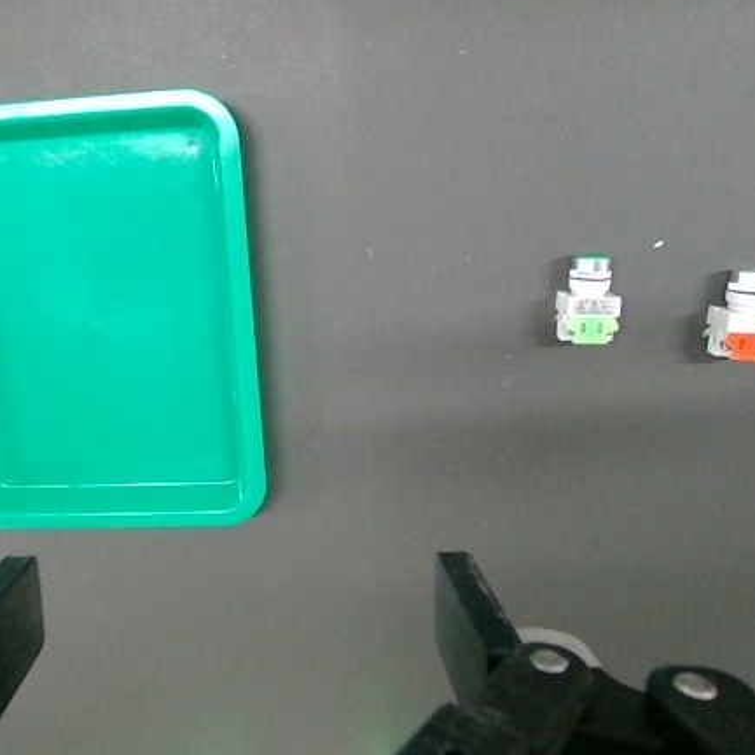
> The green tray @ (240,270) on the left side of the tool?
Yep.
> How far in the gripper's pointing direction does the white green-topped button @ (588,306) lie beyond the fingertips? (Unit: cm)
31.9 cm.
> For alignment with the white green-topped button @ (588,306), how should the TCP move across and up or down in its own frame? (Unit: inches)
Right: 8.9 in, up: 2.4 in.
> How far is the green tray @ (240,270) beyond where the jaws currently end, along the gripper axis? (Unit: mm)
335 mm.
